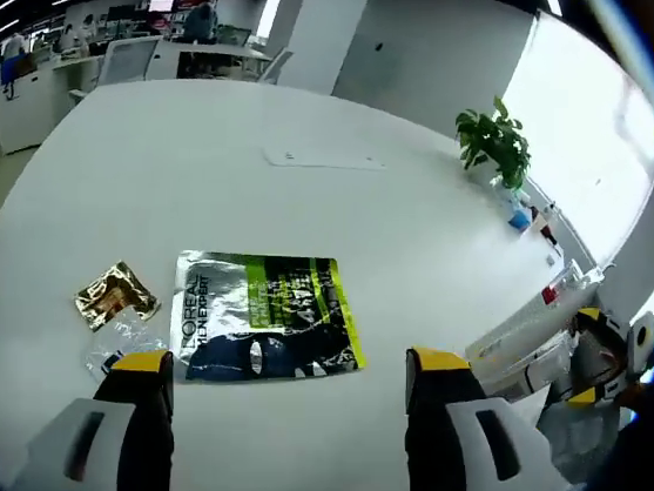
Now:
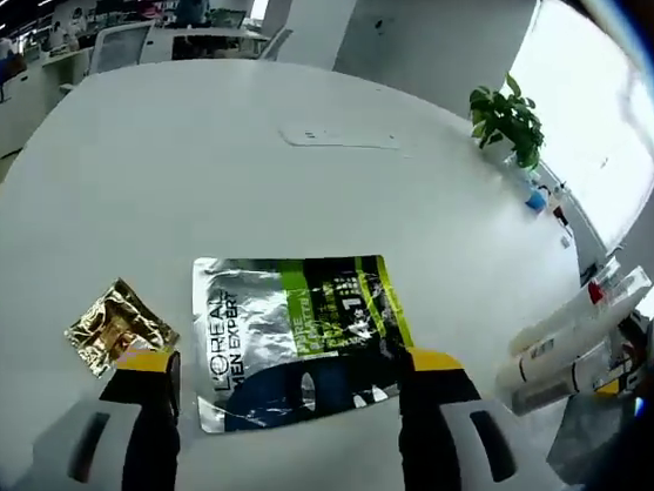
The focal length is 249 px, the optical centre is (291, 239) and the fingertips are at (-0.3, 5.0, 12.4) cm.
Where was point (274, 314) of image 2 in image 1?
[236, 295]
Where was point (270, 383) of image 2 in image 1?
[227, 347]
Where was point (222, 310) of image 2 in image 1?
[196, 288]
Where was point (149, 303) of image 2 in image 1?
[142, 280]
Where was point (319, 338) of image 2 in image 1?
[270, 317]
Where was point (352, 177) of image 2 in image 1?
[322, 194]
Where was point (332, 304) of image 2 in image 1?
[285, 293]
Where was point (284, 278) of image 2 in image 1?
[248, 270]
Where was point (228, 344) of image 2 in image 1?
[197, 314]
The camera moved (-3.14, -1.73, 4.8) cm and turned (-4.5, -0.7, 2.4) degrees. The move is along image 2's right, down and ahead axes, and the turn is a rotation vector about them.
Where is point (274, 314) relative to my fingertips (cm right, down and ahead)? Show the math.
In image 1: (236, 295)
Lens distortion: small
Without the rotation = (236, 295) rotated by (4.5, 0.7, -2.4) degrees = (242, 277)
Disparity in y = 277 - 314 = -37 px
Pixels from centre = 277 - 239 = 38 px
Depth = (focal length * move down - pixels from centre * move ahead) / disparity = (249 * (-1.73) - 38 * 4.8) / (-37) = (-430.77 - 182.4) / (-37) = -613.17 / (-37) = 16.6 cm
Right of the camera = (x - centre x) * depth / focal length = (274 - 291) * 16.6 / 249 = -1.1 cm
Down from the camera = (y - centre y) * depth / focal length = (314 - 239) * 16.6 / 249 = 5.0 cm
From the fingertips = (right, down, depth) - fingertips = (-1.1, 5.0, 16.6) - (-0.3, 5.0, 12.4) = (-0.8, 0.0, 4.2) cm
Between the fingers? no
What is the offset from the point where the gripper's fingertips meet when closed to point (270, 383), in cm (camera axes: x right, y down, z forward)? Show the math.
In image 1: (227, 347)
Lens distortion: too large to triangulate
Depth: about 13.3 cm
Right of the camera: about -1.3 cm
Down from the camera: about 8.7 cm
From the fingertips = (right, down, depth) - fingertips = (-1.3, 8.7, 13.3) - (-0.3, 5.0, 12.4) = (-1.0, 3.7, 0.9) cm
Between the fingers? no
